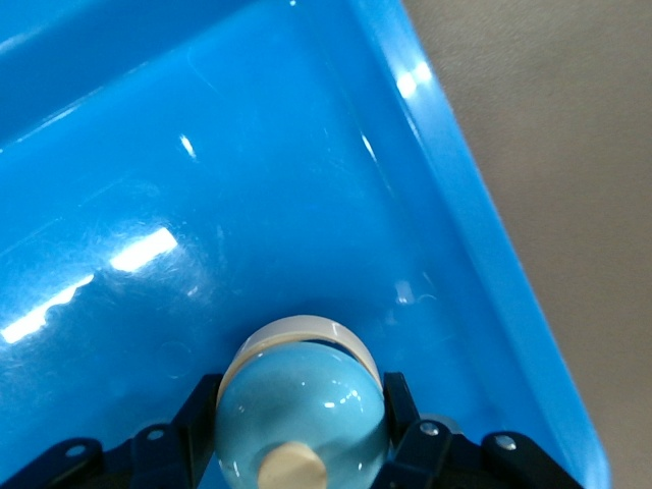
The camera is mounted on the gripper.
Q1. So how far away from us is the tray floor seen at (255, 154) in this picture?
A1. Approximately 6.1 inches.

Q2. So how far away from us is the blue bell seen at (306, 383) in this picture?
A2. Approximately 4.7 inches.

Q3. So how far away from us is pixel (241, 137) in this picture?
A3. Approximately 6.1 inches.

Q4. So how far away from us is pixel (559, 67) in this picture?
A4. Approximately 6.1 inches.

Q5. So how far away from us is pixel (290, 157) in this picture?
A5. Approximately 6.1 inches.

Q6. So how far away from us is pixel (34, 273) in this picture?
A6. Approximately 6.4 inches.

